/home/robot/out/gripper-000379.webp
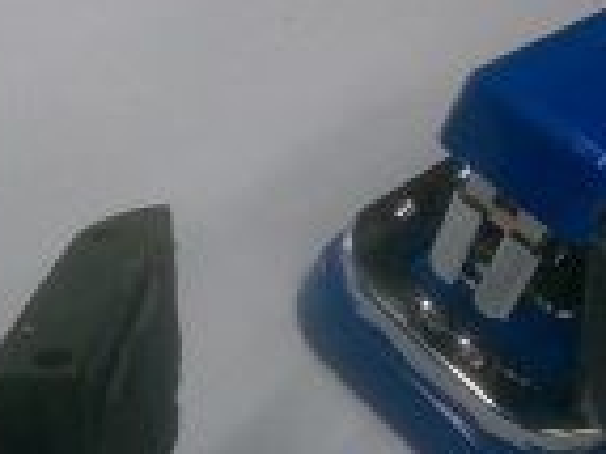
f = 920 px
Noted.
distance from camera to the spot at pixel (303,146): 19.2 centimetres
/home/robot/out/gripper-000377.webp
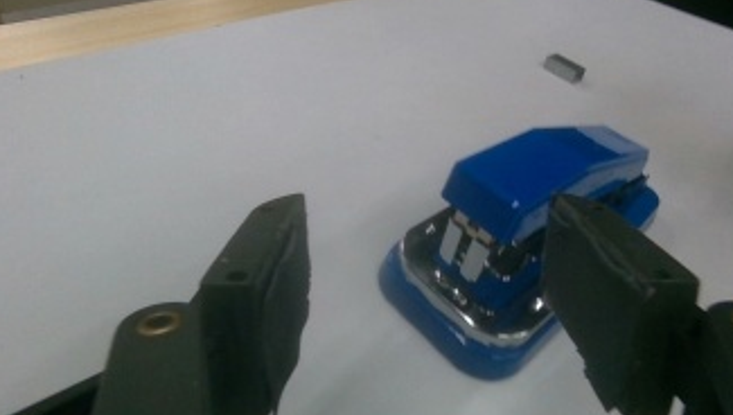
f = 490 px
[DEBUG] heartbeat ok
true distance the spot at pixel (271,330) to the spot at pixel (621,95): 30.7 centimetres
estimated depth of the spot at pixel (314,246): 18.4 centimetres
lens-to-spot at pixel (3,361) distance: 13.9 centimetres
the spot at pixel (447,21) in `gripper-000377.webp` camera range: 36.1 centimetres
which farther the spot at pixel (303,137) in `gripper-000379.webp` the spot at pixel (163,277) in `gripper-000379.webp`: the spot at pixel (303,137) in `gripper-000379.webp`
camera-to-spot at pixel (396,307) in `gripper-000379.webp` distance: 14.4 centimetres
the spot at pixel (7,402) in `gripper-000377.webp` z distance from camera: 13.2 centimetres
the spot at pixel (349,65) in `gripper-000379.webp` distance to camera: 21.3 centimetres
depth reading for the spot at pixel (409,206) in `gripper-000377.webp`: 20.7 centimetres
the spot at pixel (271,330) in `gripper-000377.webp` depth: 7.8 centimetres
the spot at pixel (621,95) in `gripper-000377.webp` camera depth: 30.9 centimetres
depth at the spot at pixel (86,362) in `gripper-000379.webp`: 7.2 centimetres
